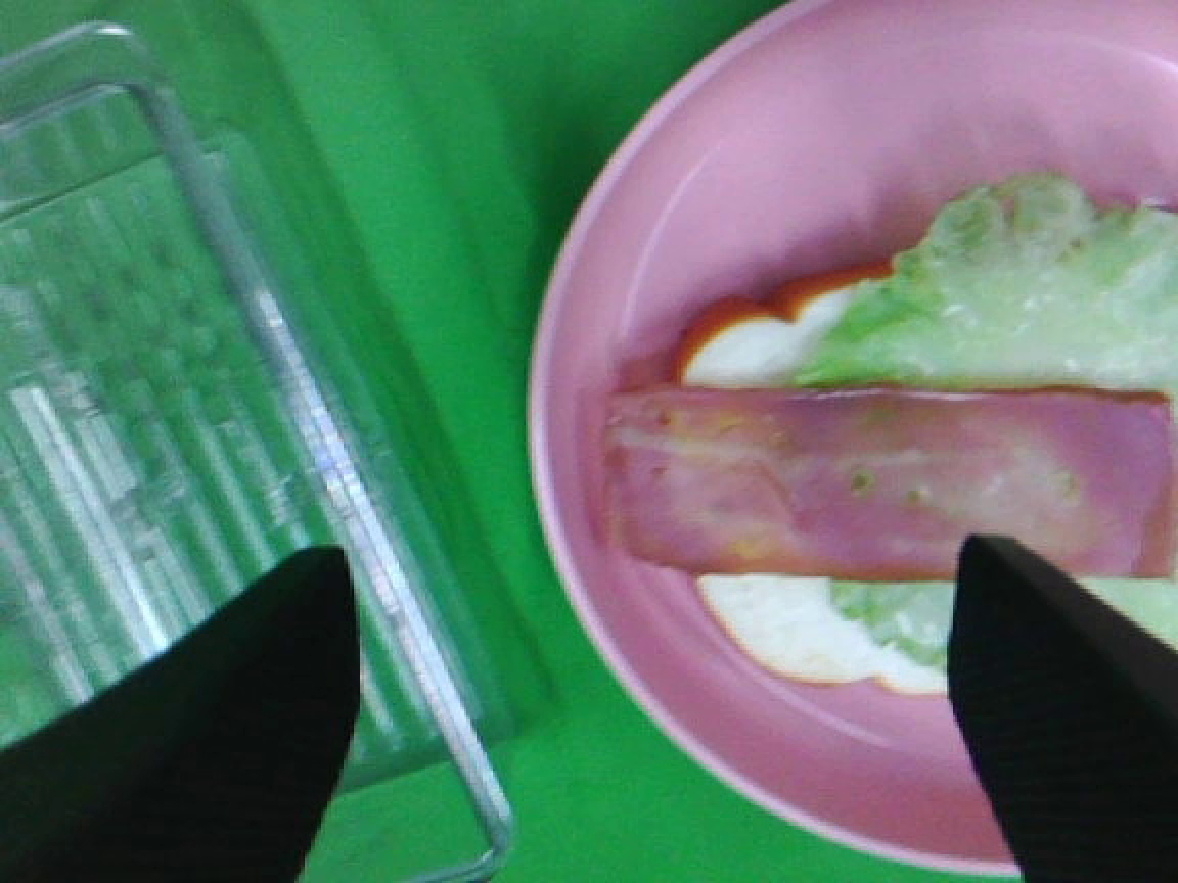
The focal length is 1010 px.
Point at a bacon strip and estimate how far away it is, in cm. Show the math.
Pixel: (821, 483)
Opposite edges: (893, 387), (893, 579)
Span in pixels = 579 − 387 = 192 px
True span ≈ 4.3 cm
Depth = focal length × true span / span in pixels = 1010 × 4.3 / 192 = 22.6 cm
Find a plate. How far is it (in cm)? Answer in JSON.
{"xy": [1142, 74], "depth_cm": 22.0}
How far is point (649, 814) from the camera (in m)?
0.27
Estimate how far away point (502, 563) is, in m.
0.26
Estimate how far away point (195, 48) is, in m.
0.25
